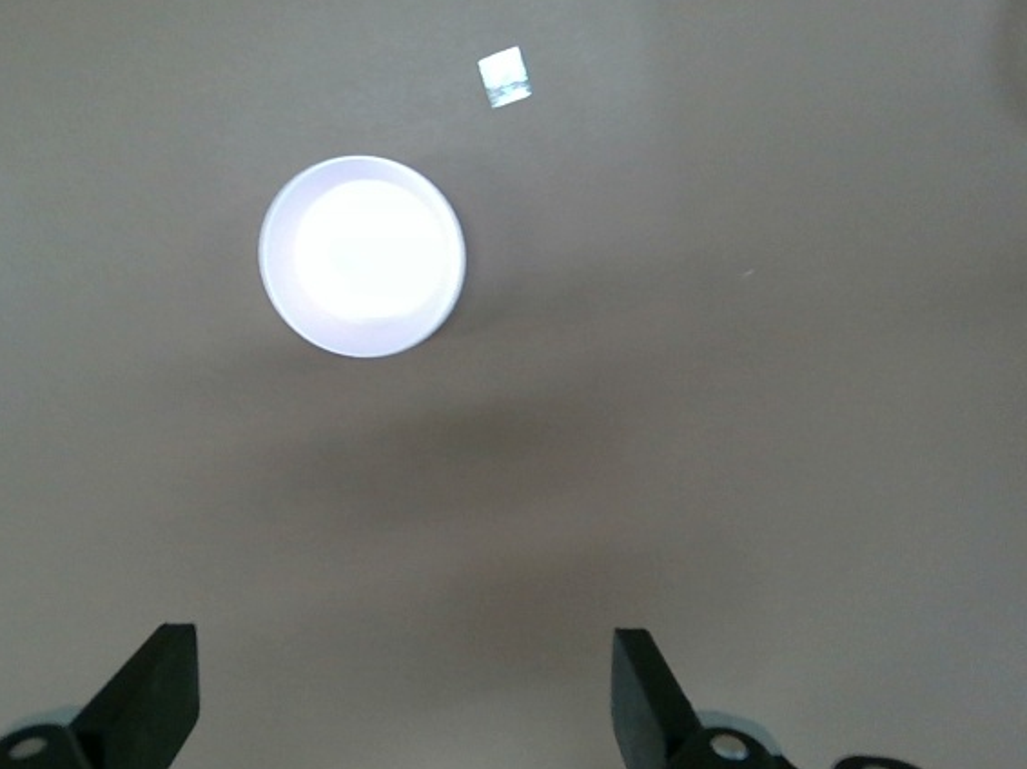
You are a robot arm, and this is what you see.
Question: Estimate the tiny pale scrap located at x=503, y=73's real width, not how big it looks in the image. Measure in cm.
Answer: 2.9 centimeters

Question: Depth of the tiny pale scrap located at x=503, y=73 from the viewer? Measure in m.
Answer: 0.430 meters

